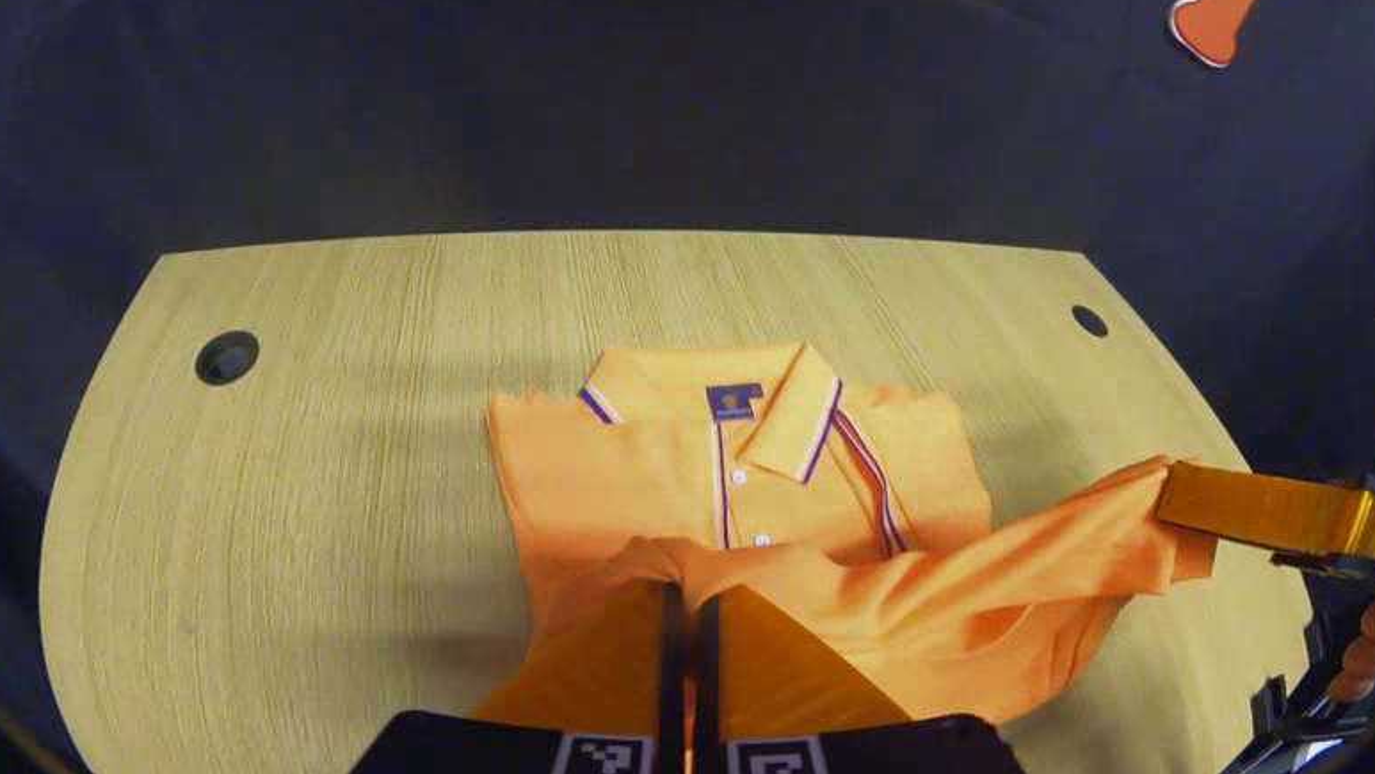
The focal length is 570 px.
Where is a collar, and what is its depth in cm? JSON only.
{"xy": [646, 381], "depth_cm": 37.0}
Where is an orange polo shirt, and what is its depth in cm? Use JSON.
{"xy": [726, 470], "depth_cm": 33.5}
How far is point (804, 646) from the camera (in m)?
0.106
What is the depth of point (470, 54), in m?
0.305
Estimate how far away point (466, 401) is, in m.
0.349
